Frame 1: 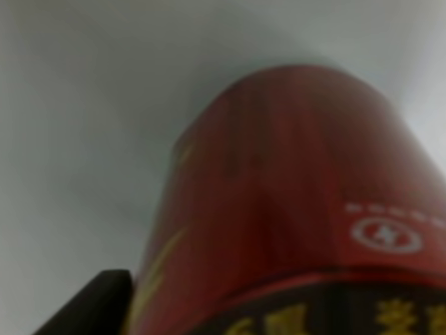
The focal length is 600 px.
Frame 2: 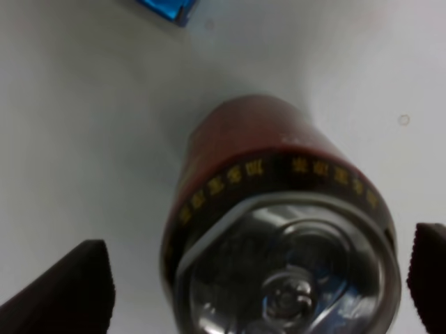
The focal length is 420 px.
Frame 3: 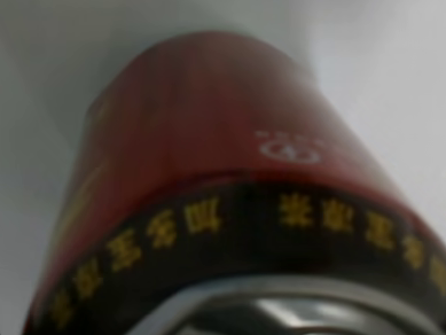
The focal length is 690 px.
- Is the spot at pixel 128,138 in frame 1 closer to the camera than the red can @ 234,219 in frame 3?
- no
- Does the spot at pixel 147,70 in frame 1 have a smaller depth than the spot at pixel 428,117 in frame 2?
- yes
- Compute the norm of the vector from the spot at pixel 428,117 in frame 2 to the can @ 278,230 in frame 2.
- 13.8 centimetres
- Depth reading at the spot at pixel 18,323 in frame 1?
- 18.3 centimetres
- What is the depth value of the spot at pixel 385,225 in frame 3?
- 8.4 centimetres
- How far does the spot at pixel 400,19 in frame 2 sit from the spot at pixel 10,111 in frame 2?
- 18.0 centimetres
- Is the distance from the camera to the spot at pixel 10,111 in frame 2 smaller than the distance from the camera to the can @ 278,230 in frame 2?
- no
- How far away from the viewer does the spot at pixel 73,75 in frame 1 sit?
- 15.2 centimetres
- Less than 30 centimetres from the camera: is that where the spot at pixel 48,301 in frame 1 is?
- yes
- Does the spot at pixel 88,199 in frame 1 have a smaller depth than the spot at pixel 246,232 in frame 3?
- no
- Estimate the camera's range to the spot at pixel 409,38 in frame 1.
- 14.5 centimetres
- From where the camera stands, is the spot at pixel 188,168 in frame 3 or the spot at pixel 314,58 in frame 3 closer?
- the spot at pixel 188,168 in frame 3
